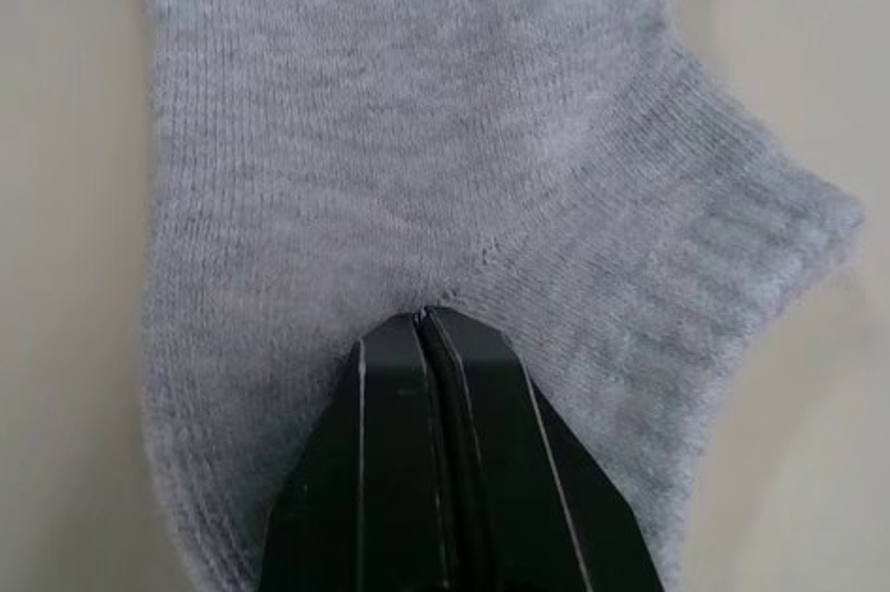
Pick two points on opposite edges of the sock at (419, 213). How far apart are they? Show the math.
Real span ≈ 8.7 cm
Edges: (155, 221), (851, 201)
Span in the image = √((851 - 155)² + (221 - 201)²) = 696 px
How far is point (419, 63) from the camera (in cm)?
10.5
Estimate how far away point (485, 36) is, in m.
0.106
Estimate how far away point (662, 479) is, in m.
0.086
